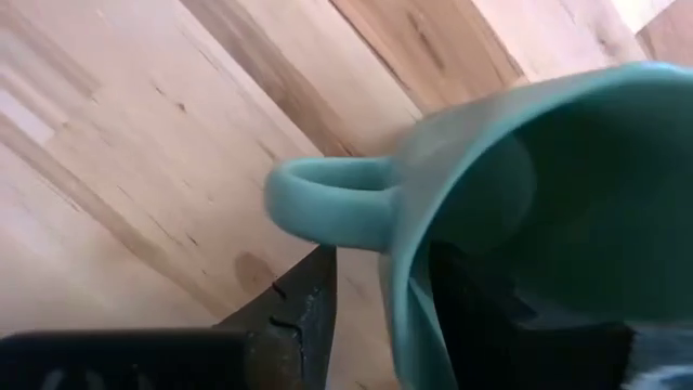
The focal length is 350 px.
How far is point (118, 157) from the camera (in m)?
0.154
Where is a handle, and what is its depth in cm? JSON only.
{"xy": [324, 200], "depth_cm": 8.4}
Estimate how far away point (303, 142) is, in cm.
15.6
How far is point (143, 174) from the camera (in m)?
0.157
